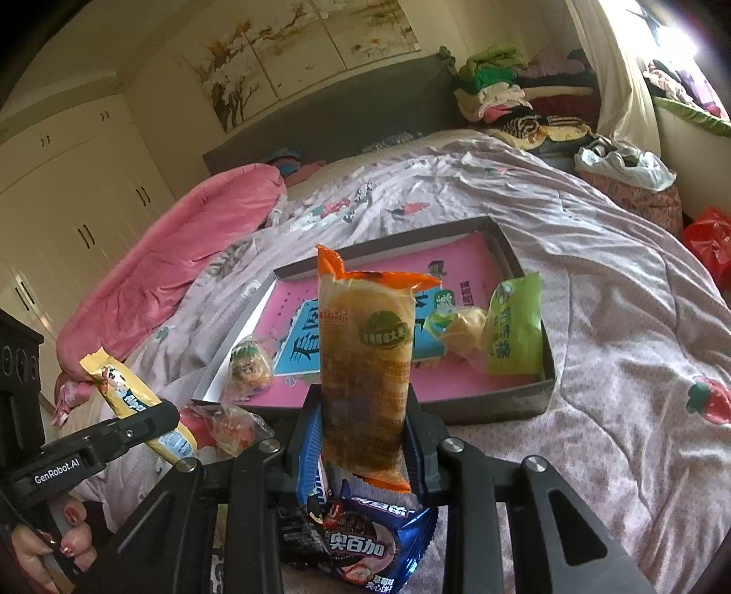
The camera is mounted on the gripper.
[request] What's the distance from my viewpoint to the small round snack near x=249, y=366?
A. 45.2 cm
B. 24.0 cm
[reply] B.
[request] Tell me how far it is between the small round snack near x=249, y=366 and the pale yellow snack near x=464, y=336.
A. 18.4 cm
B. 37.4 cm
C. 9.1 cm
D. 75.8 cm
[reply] A.
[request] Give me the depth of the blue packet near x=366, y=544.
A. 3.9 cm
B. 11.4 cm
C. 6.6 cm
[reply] B.
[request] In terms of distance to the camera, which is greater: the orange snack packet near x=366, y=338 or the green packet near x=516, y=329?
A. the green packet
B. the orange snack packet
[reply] A.
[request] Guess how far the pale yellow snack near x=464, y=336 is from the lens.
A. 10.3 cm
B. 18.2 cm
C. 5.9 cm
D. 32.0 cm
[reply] B.
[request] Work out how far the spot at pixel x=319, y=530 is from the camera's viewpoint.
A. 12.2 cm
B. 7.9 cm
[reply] A.
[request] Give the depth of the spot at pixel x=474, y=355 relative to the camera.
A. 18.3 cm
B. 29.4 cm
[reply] A.
